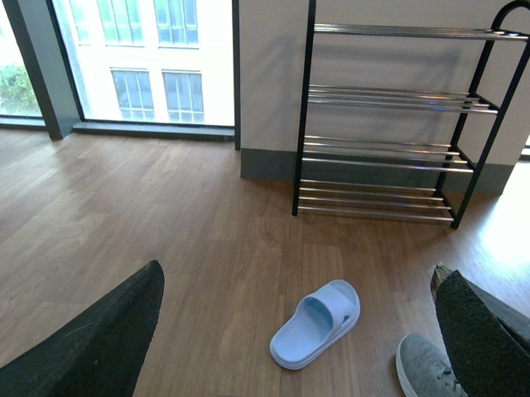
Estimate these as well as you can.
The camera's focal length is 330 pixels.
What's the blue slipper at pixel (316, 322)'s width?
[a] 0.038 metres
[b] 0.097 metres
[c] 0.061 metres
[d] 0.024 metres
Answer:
b
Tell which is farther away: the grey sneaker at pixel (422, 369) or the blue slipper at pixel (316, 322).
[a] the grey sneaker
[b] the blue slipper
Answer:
b
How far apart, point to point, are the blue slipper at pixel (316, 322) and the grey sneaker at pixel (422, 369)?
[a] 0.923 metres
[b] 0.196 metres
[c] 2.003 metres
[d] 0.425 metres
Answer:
b
